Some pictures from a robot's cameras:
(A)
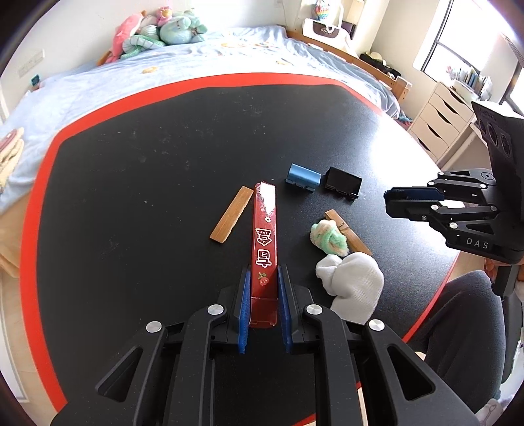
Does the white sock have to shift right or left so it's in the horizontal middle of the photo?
Left.
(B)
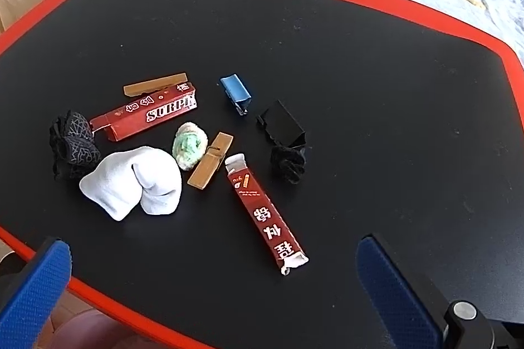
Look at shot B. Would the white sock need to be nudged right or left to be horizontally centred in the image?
Right.
